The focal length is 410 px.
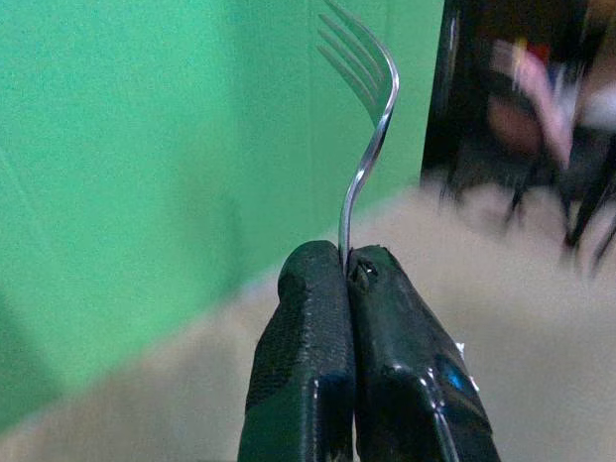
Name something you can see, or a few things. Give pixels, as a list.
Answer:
- silver fork [370, 105]

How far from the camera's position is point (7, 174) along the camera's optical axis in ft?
0.601

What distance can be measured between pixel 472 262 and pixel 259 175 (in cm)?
20.9

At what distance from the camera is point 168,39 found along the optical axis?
0.208 meters

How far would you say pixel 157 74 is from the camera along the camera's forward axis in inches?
8.33

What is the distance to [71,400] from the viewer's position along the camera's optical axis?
253 mm

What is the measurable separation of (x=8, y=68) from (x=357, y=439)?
196 mm

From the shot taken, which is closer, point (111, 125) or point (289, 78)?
point (111, 125)

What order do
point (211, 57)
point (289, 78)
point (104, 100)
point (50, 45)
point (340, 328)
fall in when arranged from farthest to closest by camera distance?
point (289, 78) > point (211, 57) > point (104, 100) > point (50, 45) > point (340, 328)

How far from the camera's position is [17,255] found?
0.199 metres

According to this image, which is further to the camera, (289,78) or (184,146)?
(289,78)

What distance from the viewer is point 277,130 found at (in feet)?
0.927

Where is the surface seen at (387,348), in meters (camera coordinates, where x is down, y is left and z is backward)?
(0.018, -0.012, -0.061)

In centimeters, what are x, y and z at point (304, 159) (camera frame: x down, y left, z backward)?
(-5.5, 0.3, -31.1)

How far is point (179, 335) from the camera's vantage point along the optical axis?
29.4cm

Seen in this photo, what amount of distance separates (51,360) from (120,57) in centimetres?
17.3

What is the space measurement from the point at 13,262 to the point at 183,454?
5.49 inches

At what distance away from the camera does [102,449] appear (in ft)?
0.780
